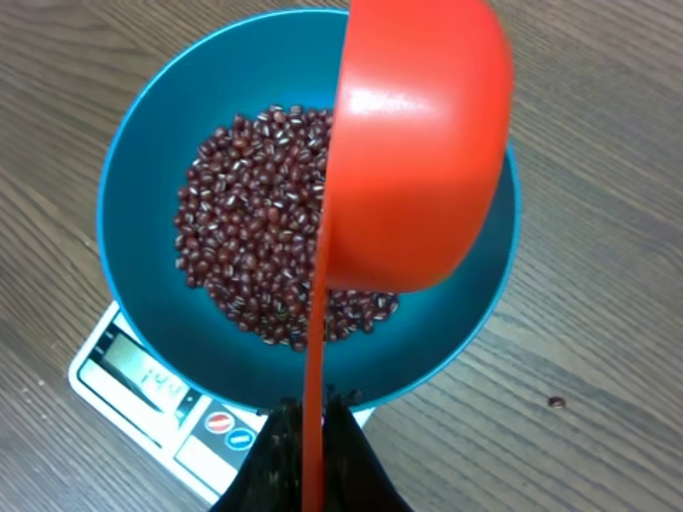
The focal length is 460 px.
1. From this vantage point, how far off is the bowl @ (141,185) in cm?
20.2
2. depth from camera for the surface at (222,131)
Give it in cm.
23.0
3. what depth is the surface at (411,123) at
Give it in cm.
7.8
